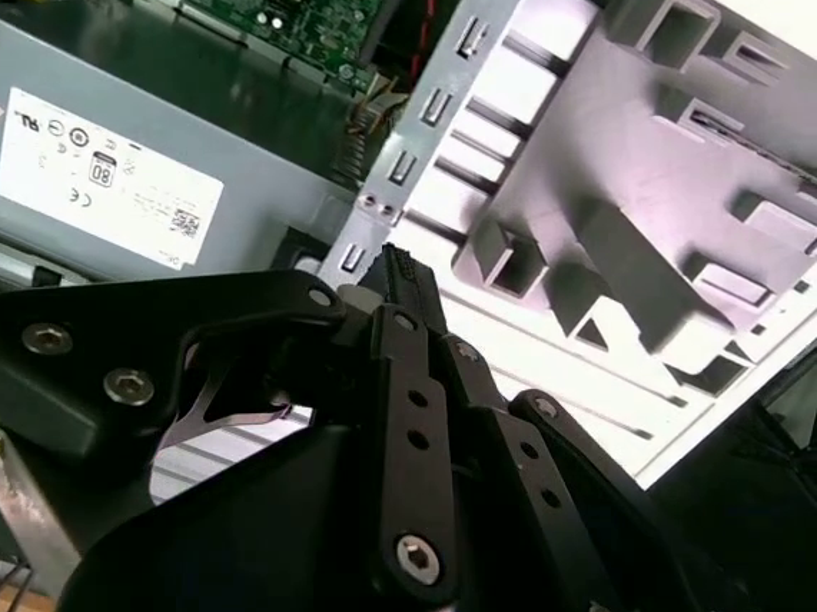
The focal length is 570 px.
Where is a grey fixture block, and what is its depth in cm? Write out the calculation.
Location: (684, 332)
Edges: (626, 308), (670, 265)
Apparent size = sqrt((670 - 626)^2 + (308 - 265)^2) = 62 px
Real size ≈ 2.9 cm
Depth = focal length * real size / apparent size = 570 * 2.9 / 62 = 26.7 cm
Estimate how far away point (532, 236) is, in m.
0.373
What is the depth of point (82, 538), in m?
0.068
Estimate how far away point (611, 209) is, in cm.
35.3
